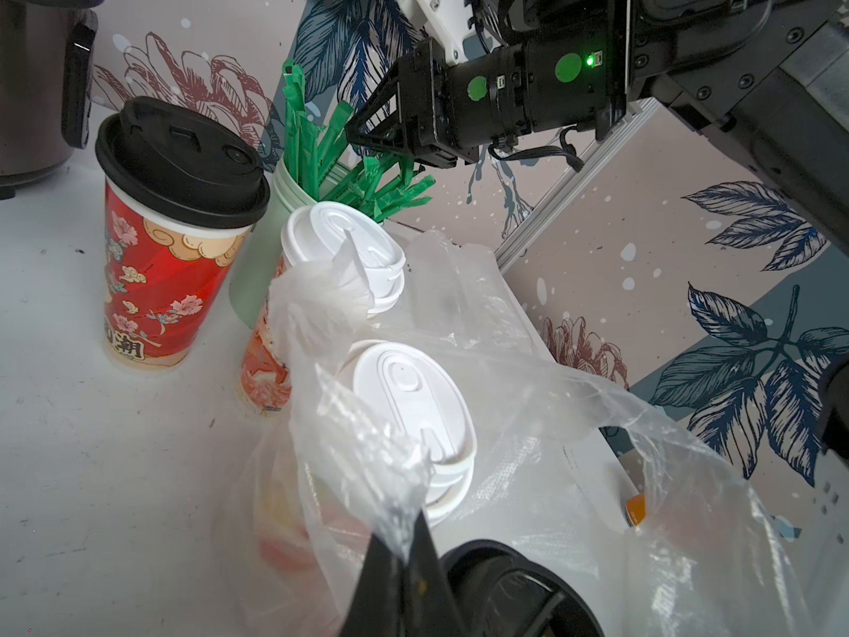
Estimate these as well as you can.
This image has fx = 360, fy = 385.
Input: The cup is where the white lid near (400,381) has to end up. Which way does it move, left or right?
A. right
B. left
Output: B. left
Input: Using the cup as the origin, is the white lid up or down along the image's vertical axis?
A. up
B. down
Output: B. down
